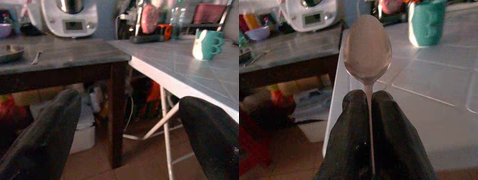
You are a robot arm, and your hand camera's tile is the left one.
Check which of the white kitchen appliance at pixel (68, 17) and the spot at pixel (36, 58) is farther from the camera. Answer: The white kitchen appliance at pixel (68, 17).
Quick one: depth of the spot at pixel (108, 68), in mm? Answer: The camera is 566 millimeters from the spot at pixel (108, 68).
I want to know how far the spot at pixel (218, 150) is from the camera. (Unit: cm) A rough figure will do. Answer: Roughly 6 centimeters.
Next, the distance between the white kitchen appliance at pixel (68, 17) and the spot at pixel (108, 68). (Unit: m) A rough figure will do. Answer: ~0.47 meters
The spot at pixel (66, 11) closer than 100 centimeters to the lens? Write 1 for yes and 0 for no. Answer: 1
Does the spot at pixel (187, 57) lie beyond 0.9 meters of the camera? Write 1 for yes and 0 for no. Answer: 0
